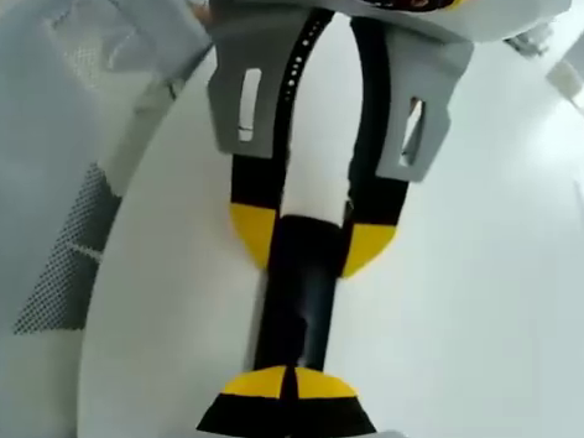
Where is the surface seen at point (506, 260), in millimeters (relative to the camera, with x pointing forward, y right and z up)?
(170, 188, -31)

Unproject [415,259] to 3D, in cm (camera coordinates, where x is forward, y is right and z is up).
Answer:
(16.0, 8.2, -2.6)

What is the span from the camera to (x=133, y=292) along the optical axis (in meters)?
0.13

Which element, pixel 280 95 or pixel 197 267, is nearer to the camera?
pixel 280 95

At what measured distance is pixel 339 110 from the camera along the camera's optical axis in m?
0.20

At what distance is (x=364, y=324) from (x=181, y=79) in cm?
25.6

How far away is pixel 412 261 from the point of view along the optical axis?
0.523 feet

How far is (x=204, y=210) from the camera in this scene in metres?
0.16

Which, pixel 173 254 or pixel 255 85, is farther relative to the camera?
pixel 255 85

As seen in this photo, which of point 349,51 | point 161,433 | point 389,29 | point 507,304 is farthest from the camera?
point 349,51

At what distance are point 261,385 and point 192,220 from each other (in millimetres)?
106

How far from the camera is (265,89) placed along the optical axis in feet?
0.28

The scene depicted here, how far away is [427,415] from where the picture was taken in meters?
0.12

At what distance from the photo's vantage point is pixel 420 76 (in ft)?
0.25

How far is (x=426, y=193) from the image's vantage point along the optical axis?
0.588ft

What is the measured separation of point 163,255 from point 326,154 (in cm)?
12.7

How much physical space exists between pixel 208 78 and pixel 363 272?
0.656 ft

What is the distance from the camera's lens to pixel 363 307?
0.478 feet

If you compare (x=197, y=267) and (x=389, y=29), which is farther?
(x=197, y=267)

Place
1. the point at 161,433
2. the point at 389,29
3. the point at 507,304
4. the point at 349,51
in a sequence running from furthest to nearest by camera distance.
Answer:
the point at 349,51, the point at 507,304, the point at 161,433, the point at 389,29

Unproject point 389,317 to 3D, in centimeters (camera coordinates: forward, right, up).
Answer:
(14.5, 6.0, -6.0)

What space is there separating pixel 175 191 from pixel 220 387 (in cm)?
12.5

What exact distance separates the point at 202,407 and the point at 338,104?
0.24 metres
